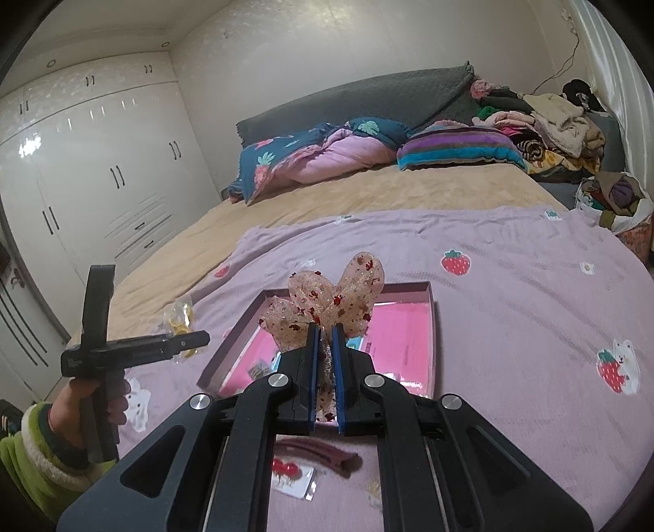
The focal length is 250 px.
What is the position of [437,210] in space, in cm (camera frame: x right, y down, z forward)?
(30.3, -15.9, 61.6)

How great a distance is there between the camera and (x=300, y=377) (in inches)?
3.35

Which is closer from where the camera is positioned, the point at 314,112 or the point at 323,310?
the point at 323,310

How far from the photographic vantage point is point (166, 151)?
6.839 ft

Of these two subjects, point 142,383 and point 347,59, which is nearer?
point 142,383

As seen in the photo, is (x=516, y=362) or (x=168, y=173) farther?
(x=168, y=173)

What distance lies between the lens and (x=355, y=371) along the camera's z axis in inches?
3.53

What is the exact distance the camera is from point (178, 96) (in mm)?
2097

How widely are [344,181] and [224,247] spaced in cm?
65.5

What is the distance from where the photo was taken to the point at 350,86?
1667 millimetres

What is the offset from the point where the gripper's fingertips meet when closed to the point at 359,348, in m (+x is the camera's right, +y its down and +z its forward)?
(0.047, 0.071, 0.200)

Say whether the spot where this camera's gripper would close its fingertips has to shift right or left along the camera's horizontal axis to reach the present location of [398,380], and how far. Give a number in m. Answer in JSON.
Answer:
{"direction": "right", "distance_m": 0.087}

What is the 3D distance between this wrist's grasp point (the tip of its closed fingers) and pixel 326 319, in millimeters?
35

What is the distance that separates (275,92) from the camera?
6.349ft

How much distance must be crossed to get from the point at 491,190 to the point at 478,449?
83.5 cm

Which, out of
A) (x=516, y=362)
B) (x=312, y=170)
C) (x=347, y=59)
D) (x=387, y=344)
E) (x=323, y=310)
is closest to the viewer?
(x=323, y=310)

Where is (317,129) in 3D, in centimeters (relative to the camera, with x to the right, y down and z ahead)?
(-4.0, -80.8, 129.3)

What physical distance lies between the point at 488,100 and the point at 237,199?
1.87 metres

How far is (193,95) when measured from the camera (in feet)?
6.94

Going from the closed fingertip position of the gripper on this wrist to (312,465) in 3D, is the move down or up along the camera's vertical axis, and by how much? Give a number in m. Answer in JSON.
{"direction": "down", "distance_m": 0.170}

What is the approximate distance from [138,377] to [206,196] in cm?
270.7

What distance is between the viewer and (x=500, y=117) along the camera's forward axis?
1.01 m

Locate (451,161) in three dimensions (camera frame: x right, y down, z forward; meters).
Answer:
(0.566, -0.478, 0.945)

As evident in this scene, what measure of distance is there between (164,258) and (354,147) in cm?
113.1

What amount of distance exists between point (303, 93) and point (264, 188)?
1.26m

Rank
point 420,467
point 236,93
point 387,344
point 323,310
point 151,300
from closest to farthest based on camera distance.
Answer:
point 420,467 → point 323,310 → point 387,344 → point 151,300 → point 236,93

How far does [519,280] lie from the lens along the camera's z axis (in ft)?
1.04
